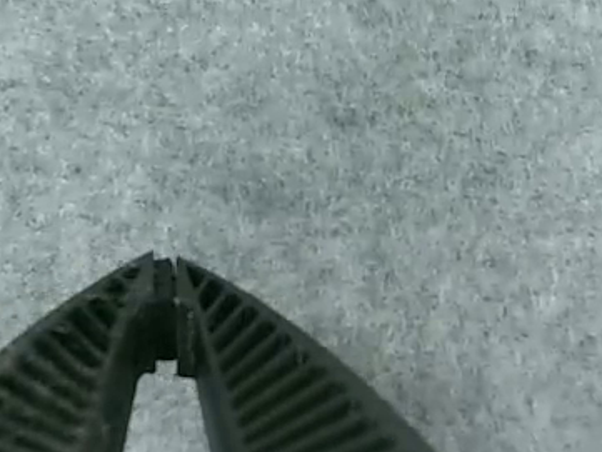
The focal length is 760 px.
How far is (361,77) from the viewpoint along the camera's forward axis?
19.7 centimetres

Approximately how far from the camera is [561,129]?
0.699ft

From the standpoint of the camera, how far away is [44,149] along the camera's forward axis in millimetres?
171

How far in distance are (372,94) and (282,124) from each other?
1.02 inches

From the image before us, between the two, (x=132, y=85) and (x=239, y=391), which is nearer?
(x=239, y=391)

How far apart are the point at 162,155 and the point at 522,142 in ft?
0.318

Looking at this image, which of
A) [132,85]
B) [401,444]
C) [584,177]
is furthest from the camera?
[584,177]

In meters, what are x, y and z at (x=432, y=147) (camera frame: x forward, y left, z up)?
(0.201, -0.034, 0.021)

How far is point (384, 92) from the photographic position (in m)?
0.198

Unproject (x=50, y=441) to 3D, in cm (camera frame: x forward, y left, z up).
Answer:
(8.9, 3.0, -2.6)

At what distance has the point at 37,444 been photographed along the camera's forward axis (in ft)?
0.290

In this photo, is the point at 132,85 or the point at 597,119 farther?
the point at 597,119

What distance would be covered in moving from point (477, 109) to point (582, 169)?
0.111ft

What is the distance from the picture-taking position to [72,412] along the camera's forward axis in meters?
0.093

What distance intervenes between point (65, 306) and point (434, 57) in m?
0.129

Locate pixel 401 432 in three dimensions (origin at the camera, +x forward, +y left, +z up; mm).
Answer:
(94, -12, -25)

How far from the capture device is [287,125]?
18.9 cm

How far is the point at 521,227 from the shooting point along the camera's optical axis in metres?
0.206

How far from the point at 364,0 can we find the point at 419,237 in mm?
64

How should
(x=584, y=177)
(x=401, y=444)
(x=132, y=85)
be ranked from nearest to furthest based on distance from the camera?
(x=401, y=444) < (x=132, y=85) < (x=584, y=177)

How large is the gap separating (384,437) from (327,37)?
0.126 m

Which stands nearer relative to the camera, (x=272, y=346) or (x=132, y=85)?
(x=272, y=346)

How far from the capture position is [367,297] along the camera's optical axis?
0.624ft
